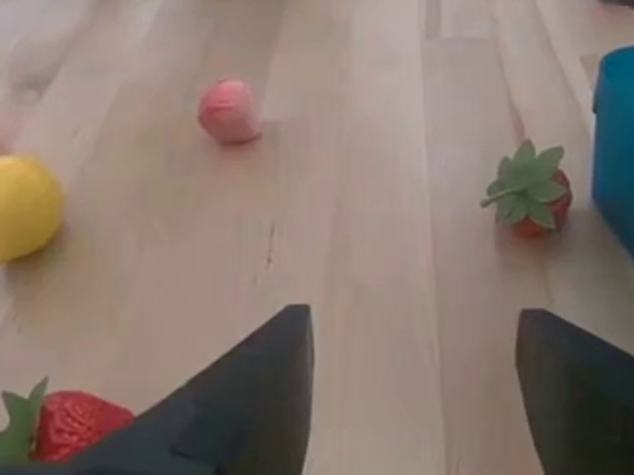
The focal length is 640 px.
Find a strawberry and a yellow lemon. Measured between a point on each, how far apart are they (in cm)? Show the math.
Strawberry: at (530, 191), depth ≈ 27.8 cm
Yellow lemon: at (10, 201), depth ≈ 28.1 cm
Offset across the image ≈ 22.9 cm
Depth offset = 28.1 - 27.8 = 0.3 cm
Straight-line distance = √(offset across the image² + depth offset²) = √(22.9² + 0.3²) = 22.9 cm
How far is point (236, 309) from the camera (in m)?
0.274
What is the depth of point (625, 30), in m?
0.403
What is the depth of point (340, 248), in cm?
29.3
